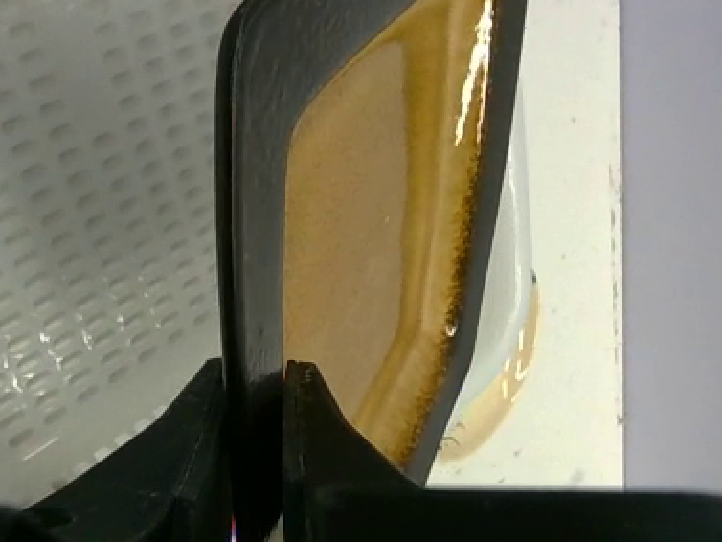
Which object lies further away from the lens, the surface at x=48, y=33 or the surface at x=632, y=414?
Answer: surface at x=632, y=414
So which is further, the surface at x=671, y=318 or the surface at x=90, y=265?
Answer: surface at x=671, y=318
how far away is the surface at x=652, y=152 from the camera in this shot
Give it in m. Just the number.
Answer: 0.602
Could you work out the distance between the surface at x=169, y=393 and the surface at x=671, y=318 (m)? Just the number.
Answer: 0.487
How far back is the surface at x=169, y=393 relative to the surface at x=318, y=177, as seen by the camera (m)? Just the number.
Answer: 0.173
